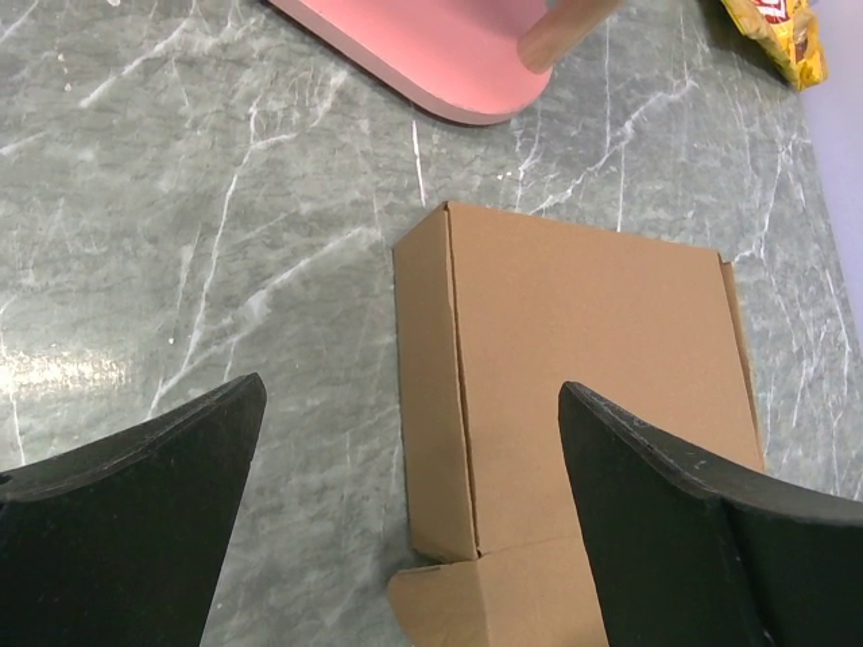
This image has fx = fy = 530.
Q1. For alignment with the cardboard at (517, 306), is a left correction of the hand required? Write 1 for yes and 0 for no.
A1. 0

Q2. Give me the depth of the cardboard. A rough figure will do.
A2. About 293mm.

